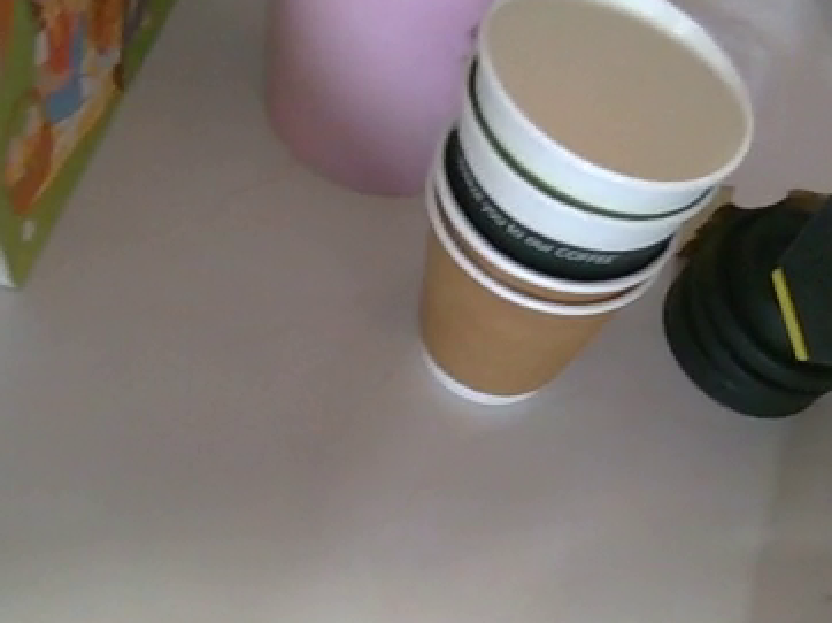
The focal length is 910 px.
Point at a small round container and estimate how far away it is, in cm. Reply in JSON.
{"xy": [612, 100], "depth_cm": 26.4}
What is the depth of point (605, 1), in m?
0.282
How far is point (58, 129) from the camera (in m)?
0.340
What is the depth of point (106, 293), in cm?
35.3
